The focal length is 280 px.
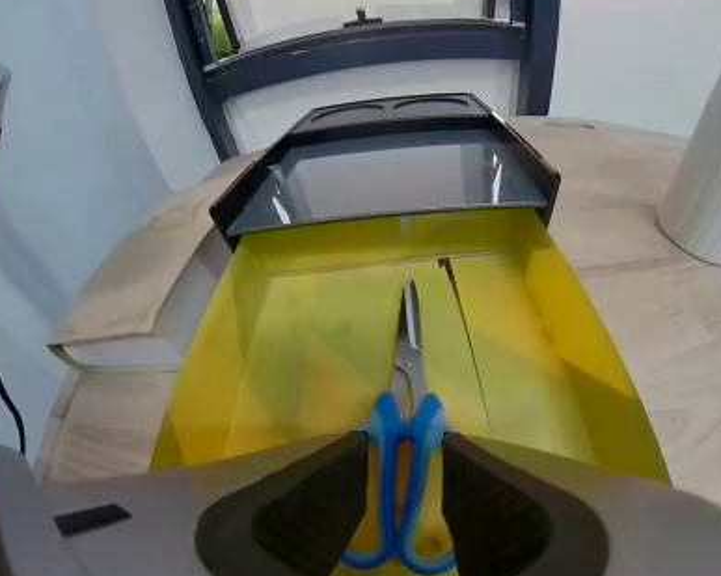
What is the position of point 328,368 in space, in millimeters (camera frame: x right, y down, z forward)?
(-19, 47, 161)

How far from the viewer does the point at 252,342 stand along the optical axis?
0.605 ft

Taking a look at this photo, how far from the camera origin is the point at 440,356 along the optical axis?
150 millimetres

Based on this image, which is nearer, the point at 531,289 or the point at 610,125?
the point at 531,289

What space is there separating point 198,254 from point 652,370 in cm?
32.4

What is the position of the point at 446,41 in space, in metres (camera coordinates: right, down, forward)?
(0.202, -0.654, 0.579)

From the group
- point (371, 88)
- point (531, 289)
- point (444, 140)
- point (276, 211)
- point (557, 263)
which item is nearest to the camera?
point (557, 263)

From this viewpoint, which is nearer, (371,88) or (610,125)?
(610,125)

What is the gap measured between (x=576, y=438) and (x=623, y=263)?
0.160 metres

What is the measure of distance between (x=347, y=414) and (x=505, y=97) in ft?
3.179

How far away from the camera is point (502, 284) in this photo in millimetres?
174

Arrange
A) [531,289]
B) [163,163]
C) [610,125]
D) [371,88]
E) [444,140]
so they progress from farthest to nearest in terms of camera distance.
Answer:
[371,88] → [163,163] → [610,125] → [444,140] → [531,289]

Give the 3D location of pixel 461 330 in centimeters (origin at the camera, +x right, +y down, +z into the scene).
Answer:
(6.0, 2.6, 15.8)

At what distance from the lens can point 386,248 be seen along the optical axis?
199 millimetres

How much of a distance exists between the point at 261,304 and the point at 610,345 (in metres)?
0.210

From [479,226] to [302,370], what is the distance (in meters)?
0.148

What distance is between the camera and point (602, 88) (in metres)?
0.572

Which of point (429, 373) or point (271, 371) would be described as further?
point (271, 371)

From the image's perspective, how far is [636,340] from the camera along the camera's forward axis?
12.7cm

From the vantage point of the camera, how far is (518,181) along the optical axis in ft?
0.502

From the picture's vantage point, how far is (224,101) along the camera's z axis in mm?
708

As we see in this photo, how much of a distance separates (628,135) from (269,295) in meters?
0.680

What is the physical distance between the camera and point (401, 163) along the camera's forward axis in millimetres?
198
